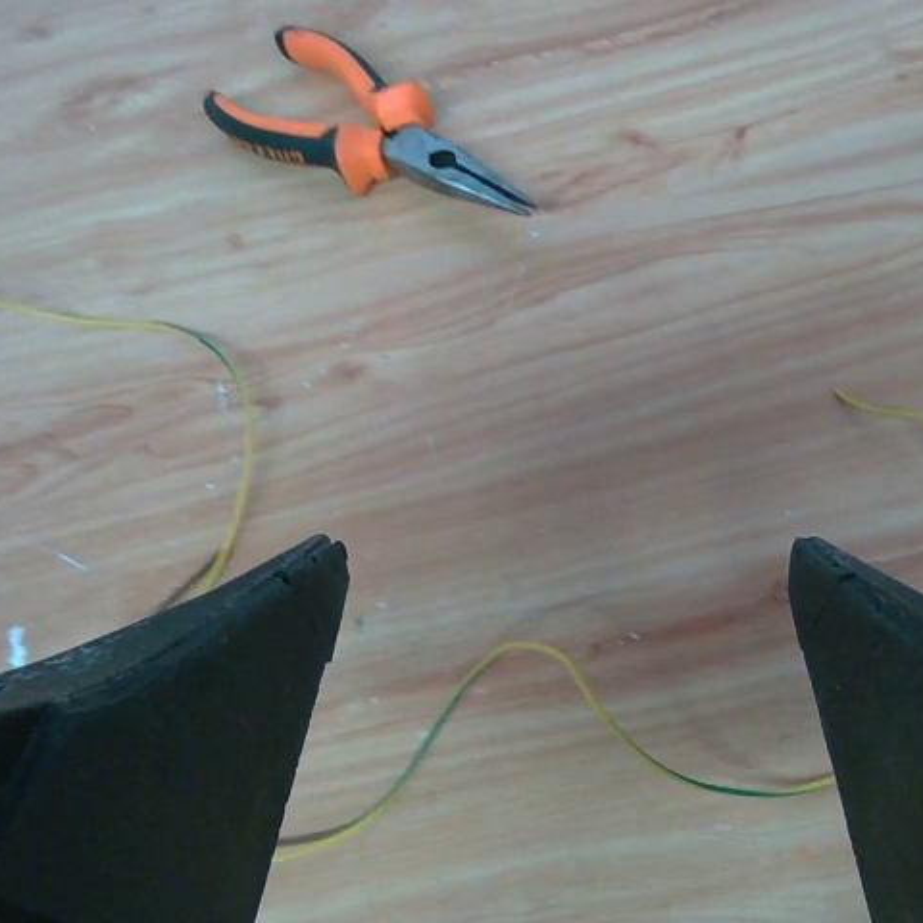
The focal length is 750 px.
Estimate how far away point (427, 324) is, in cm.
26.3
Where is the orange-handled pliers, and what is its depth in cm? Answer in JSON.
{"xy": [368, 154], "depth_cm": 27.6}
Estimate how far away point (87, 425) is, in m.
0.262
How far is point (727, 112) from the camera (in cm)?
28.9
